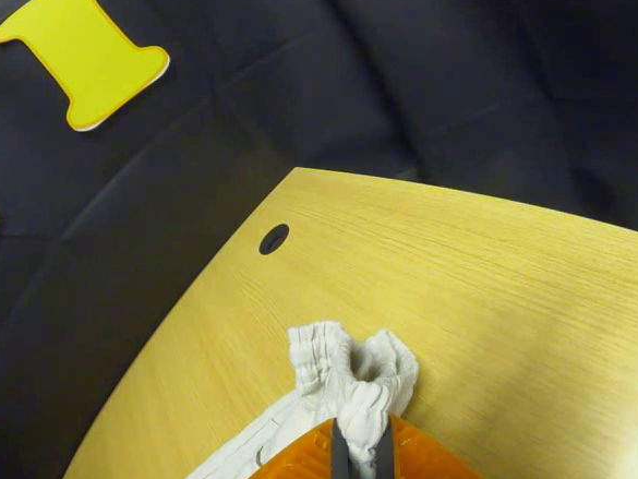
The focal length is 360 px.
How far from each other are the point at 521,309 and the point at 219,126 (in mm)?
474

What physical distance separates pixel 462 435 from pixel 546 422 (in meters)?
0.049

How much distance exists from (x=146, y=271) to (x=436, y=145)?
538 mm

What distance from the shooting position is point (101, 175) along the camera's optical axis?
0.397m

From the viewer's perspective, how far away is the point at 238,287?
1.372ft

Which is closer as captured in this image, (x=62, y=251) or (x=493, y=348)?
(x=493, y=348)

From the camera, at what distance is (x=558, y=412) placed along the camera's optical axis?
0.128 metres

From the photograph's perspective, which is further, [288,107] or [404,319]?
[288,107]

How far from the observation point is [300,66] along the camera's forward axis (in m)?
0.512

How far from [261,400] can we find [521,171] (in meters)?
0.595

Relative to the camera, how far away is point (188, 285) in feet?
1.678

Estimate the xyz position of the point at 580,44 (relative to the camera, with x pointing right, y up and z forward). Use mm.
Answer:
(376, 357, 336)

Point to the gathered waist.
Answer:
[356,378]

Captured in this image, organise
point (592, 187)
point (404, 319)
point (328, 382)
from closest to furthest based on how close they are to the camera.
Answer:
point (328, 382) < point (404, 319) < point (592, 187)

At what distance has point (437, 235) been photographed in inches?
11.08

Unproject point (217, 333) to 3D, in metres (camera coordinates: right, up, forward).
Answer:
(-0.118, -0.118, 0.374)

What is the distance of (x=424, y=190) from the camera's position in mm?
339

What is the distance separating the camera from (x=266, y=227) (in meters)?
0.492
